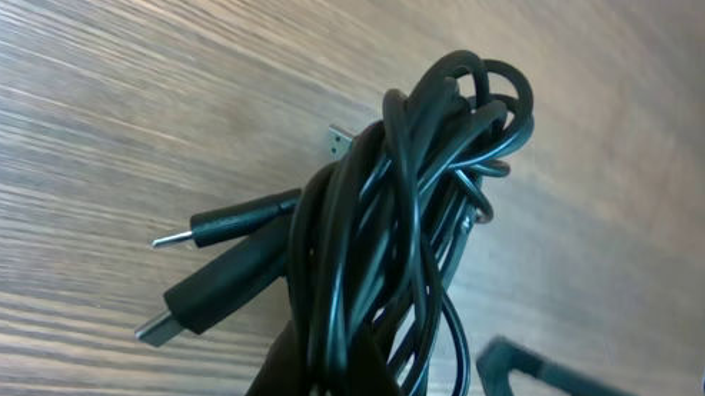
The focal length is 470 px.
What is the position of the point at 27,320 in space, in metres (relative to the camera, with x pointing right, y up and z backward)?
(-0.124, -0.047, -0.172)

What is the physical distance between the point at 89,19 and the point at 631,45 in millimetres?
386

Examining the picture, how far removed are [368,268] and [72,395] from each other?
6.71 inches

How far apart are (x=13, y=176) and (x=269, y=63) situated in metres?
0.11

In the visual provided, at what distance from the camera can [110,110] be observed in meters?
0.18

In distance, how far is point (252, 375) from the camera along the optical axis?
229mm

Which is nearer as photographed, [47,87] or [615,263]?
[47,87]

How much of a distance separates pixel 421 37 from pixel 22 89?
19.2 cm

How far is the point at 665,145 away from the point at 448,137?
42.1 centimetres

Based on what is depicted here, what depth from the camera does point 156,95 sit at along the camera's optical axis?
186 mm

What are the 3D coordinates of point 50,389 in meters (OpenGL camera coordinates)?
(-0.120, -0.076, -0.180)

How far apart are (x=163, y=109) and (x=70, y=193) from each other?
0.05 metres

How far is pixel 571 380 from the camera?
7.84 inches

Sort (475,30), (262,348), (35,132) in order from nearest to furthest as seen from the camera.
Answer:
(35,132) < (262,348) < (475,30)

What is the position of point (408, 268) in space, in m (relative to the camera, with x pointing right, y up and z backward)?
(0.010, -0.013, -0.087)

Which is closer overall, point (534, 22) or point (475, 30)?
point (475, 30)

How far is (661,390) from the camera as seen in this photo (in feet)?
1.60

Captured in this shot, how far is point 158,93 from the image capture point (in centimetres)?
18.6

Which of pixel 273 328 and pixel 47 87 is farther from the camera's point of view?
pixel 273 328

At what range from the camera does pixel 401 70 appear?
0.25 m

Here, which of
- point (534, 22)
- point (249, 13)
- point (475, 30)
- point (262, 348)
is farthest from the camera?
point (534, 22)

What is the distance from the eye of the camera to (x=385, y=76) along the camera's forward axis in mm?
248

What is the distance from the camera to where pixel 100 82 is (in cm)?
17.4
